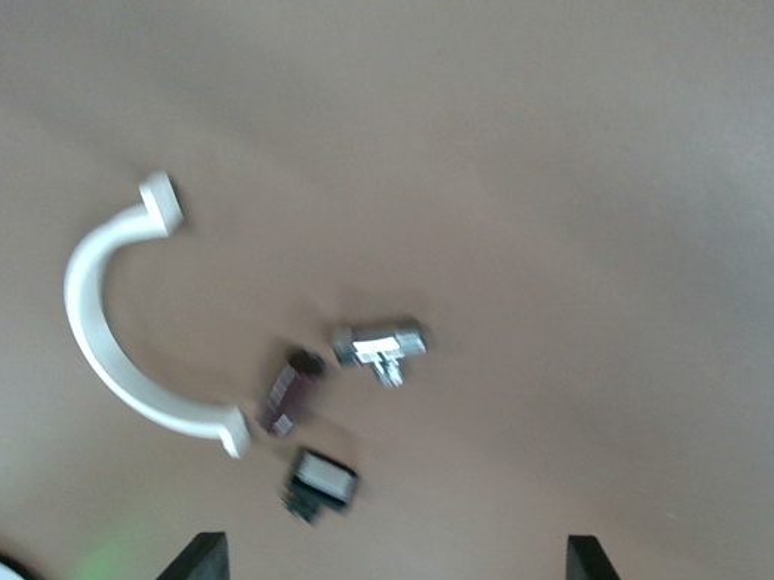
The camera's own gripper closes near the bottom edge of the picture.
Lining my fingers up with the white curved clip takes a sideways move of 161 mm left.
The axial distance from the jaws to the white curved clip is 188 mm.
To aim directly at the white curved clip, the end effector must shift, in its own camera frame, up.
